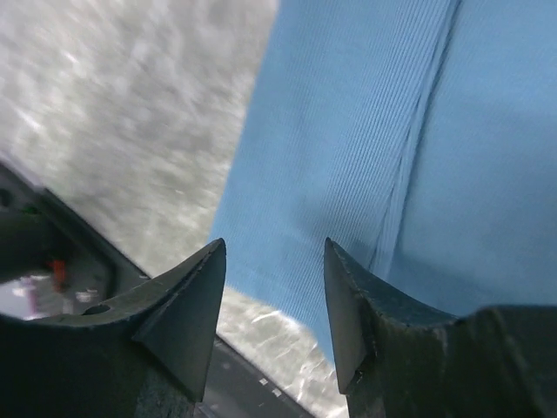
- If you stretched a string from the surface at 218,186 straight to the black rail at 52,261, how long would it be?
- Roughly 0.207 metres
- I want to know how far the surface at 385,403 is from the camera.
- Roughly 0.066 metres
- How far would I have to move to get from the surface at 351,97 to the surface at 385,403 in a straight line?
- Roughly 0.126 metres
- Distance from the surface at 499,116 to the surface at 275,130?
- Roughly 0.101 metres
- If you measured from the camera, how much farther would the surface at 218,186 be than the surface at 275,130?
- Roughly 0.030 metres
- The surface at 365,117 and the surface at 284,286: distance?
- Roughly 0.100 metres
- Is the gap between the camera and the surface at 351,97 smaller than 0.2 metres? Return a boolean.
- True
